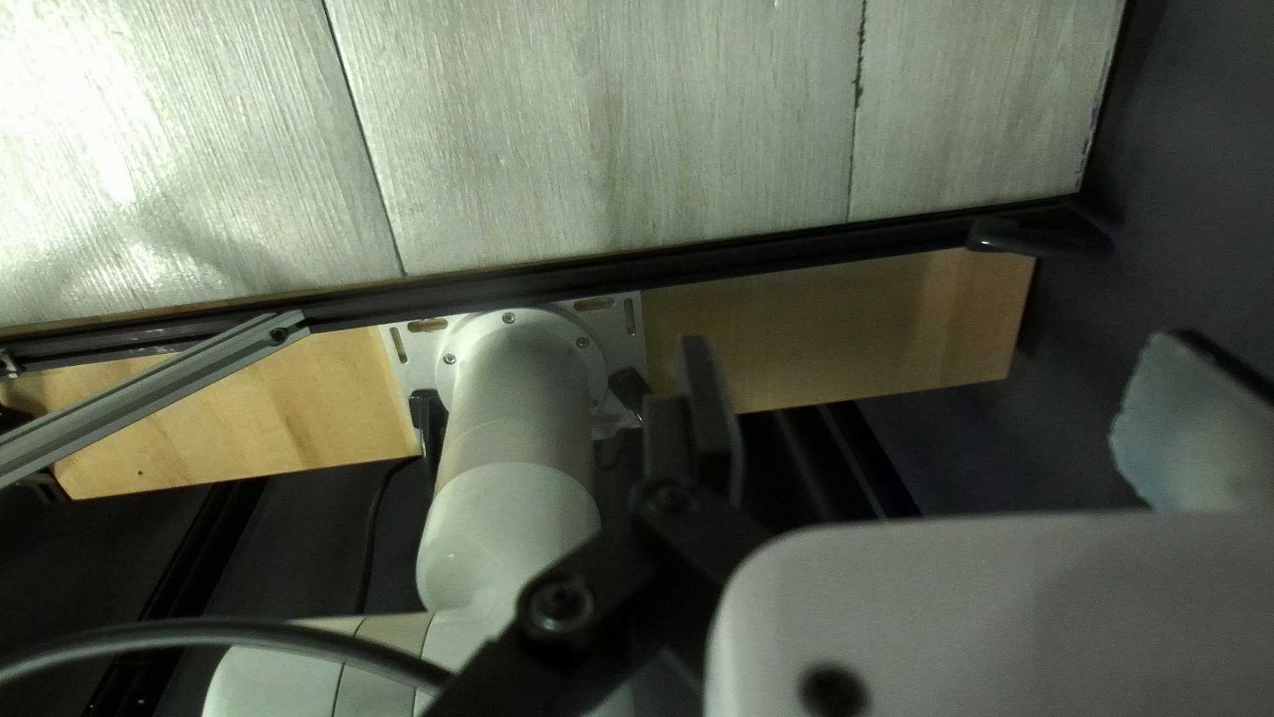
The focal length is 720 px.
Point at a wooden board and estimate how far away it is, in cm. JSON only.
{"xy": [896, 324], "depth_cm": 53.9}
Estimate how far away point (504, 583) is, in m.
0.32
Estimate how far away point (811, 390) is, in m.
0.57
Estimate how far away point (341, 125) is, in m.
0.43
